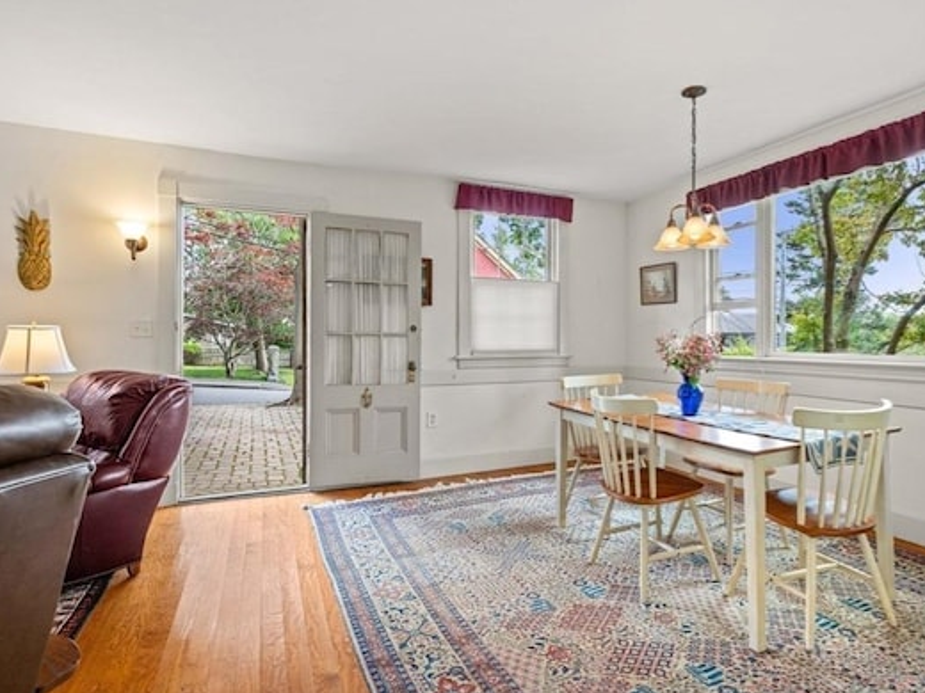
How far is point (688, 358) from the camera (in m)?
2.893
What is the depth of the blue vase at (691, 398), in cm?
292.8
